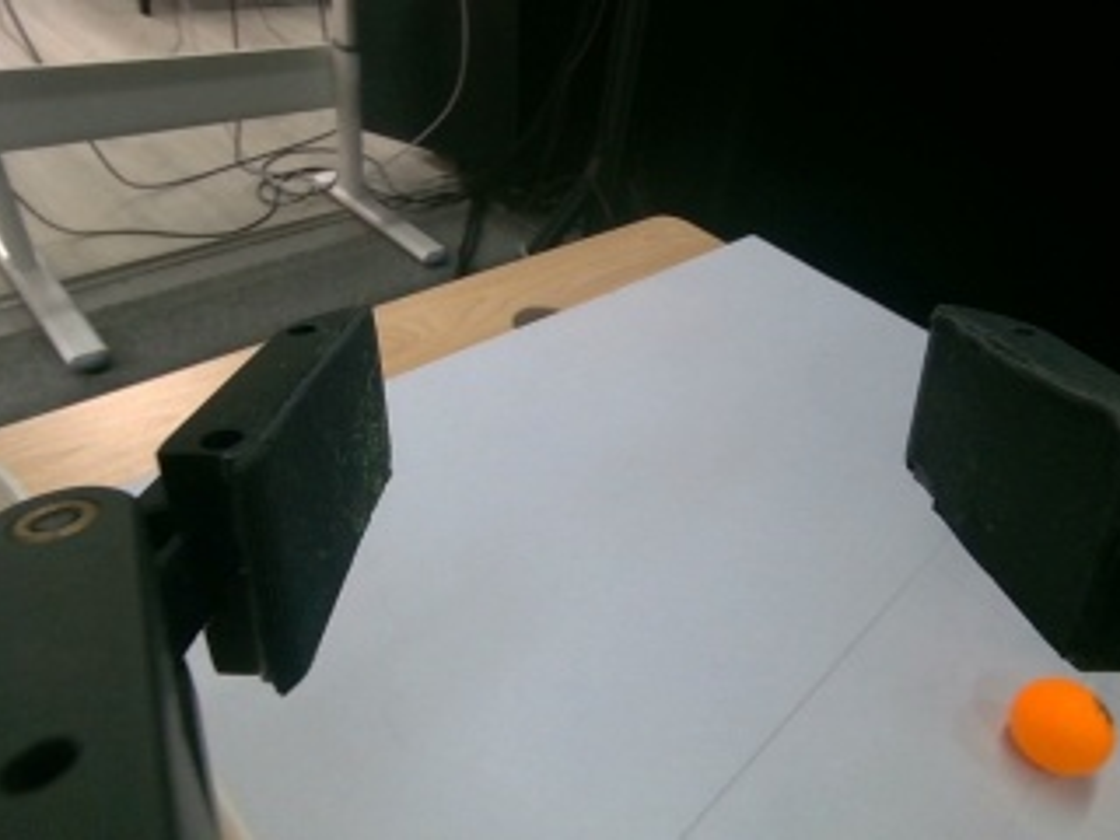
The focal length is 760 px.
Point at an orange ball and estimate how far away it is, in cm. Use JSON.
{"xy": [1062, 726], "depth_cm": 32.2}
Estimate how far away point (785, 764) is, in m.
0.324
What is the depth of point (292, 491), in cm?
8.0
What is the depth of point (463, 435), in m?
0.447
